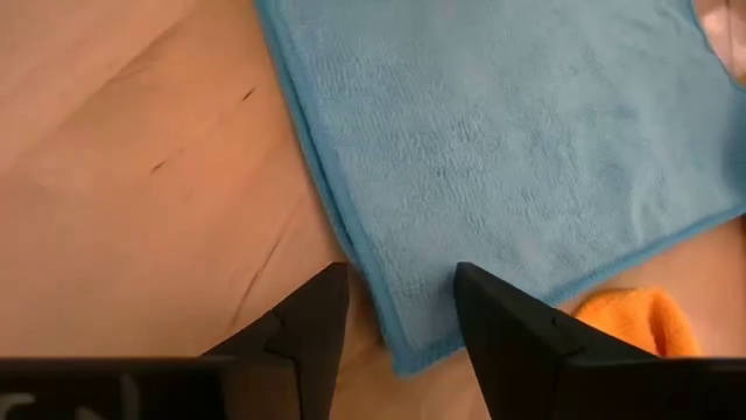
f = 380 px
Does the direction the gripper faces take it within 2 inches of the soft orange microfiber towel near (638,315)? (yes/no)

no

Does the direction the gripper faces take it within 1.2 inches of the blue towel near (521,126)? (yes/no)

no

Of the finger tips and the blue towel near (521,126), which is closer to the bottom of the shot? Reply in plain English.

The finger tips are nearer the bottom of the shot than the blue towel near (521,126).

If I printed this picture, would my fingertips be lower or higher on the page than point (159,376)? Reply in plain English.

The fingertips are higher in the picture.

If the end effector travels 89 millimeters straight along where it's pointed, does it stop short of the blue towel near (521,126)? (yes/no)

no

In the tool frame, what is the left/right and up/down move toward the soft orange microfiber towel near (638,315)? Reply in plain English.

The in-plane displacement from the gripper axis to the soft orange microfiber towel near (638,315) amounts to 3.5 inches to the right and 1.1 inches down.

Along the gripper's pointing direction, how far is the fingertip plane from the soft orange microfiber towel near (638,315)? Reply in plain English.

Depth-wise, along the approach, the soft orange microfiber towel near (638,315) lies in front of the fingers by 0.8 inches.

